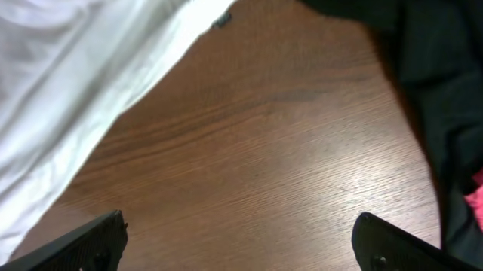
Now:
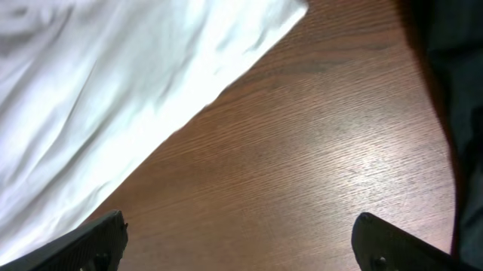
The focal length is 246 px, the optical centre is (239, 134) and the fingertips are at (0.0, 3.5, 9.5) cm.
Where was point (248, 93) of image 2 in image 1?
[245, 118]
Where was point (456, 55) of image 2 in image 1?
[425, 86]
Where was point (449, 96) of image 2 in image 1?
[423, 122]
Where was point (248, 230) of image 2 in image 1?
[246, 247]
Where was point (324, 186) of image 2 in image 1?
[317, 203]
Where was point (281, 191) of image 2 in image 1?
[276, 208]
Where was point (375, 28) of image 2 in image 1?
[356, 63]
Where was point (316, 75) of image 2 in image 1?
[306, 103]
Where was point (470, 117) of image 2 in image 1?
[444, 139]
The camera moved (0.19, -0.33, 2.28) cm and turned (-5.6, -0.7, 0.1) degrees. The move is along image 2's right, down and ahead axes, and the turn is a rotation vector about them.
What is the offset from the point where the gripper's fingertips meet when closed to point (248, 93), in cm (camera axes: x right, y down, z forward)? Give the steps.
Same point in image 1: (245, 118)
Lens distortion: small
Without the rotation = (245, 118) rotated by (5.6, 0.7, -0.1) degrees = (248, 94)
Disparity in y = 94 - 93 = 1 px, too small to triangulate
Estimated depth ≈ 20.8 cm
Right of the camera = (x - centre x) * depth / focal length = (248 - 239) * 20.8 / 246 = 0.8 cm
Down from the camera = (y - centre y) * depth / focal length = (93 - 134) * 20.8 / 246 = -3.5 cm
Offset = (right, down, depth) - fingertips = (0.8, -3.5, 20.8) - (0.0, 3.5, 9.5) = (0.8, -7.0, 11.3) cm
If I closed now, would that point be between the fingertips? no
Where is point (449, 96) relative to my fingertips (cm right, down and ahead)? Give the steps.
Same point in image 1: (423, 122)
Lens distortion: small
Without the rotation = (423, 122) rotated by (5.6, 0.7, -0.1) degrees = (430, 97)
Disparity in x = 430 - 449 = -19 px
Pixels from centre = 430 - 239 = 191 px
Depth = (focal length * move right - pixels from centre * move ahead) / disparity = (246 * 0.19 - 191 * 2.28) / (-19) = (46.74 - 435.48) / (-19) = -388.74 / (-19) = 20.5 cm
Right of the camera ≈ 17.8 cm
Down from the camera ≈ -3.2 cm
Offset = (right, down, depth) - fingertips = (17.8, -3.2, 20.5) - (0.0, 3.5, 9.5) = (17.8, -6.7, 11.0) cm
If I closed now, would that point be between the fingertips? no
